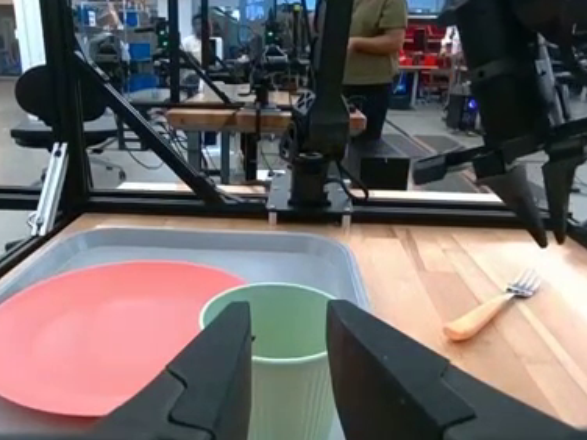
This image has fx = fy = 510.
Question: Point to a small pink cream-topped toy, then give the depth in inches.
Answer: Can't see any small pink cream-topped toy

Question: Find the cup. Give the pixel, then the depth in inches.
Answer: (289, 386), 9.7 inches

